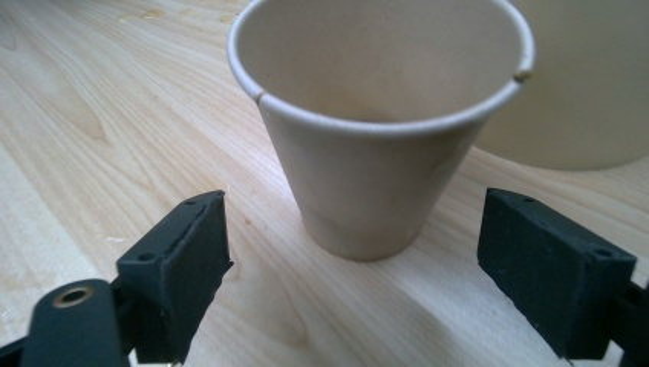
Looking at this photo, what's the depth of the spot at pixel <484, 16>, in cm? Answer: 9.0 centimetres
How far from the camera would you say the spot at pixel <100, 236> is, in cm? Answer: 14.6 centimetres
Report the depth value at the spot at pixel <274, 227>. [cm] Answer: 14.5 centimetres
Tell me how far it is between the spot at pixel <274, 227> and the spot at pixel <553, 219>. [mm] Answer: 103 millimetres
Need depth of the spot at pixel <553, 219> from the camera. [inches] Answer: 2.7 inches
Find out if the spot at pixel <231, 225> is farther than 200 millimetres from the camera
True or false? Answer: false
